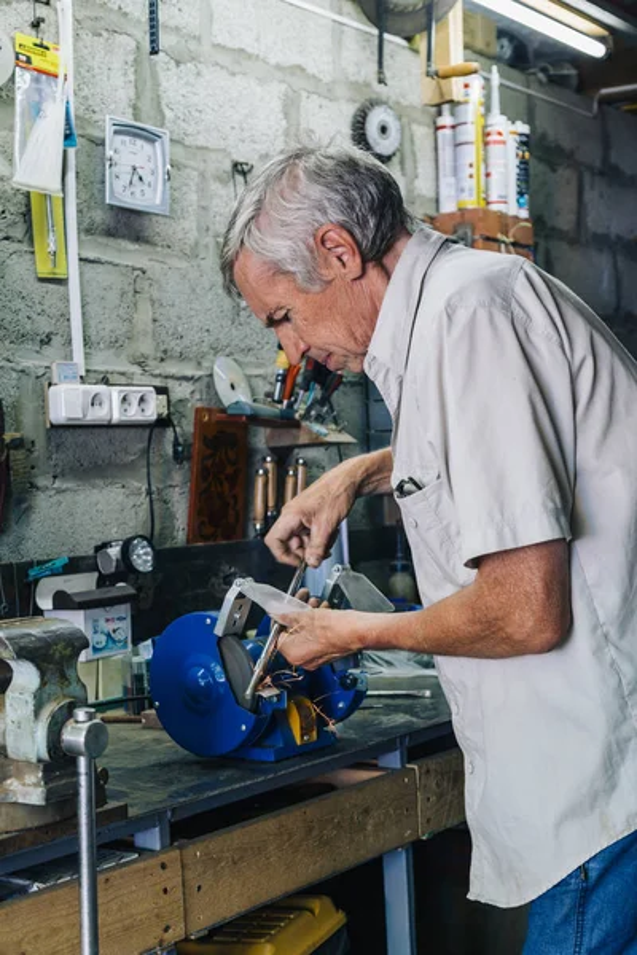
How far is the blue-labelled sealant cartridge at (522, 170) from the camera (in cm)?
385.5
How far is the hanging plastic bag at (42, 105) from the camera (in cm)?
257.2
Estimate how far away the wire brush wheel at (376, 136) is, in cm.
353.7
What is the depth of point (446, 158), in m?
3.723
